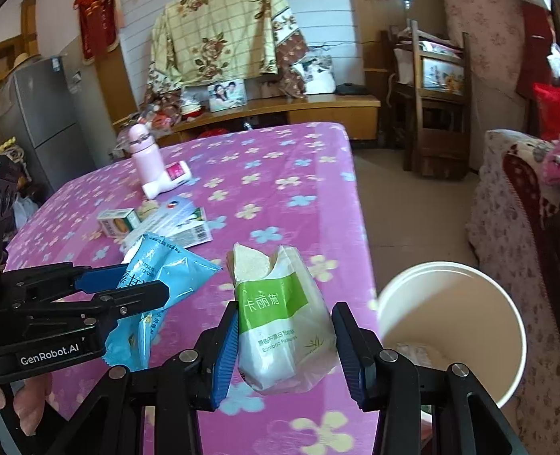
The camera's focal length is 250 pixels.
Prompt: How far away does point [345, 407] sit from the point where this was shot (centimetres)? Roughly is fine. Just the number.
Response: 15

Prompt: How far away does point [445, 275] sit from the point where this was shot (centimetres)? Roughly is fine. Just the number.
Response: 35

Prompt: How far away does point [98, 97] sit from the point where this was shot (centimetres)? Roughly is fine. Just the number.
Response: 154

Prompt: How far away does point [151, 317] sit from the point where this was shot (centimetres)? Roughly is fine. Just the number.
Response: 15

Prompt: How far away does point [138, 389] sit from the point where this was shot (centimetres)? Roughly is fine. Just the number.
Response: 6

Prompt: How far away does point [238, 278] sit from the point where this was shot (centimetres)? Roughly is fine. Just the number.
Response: 12

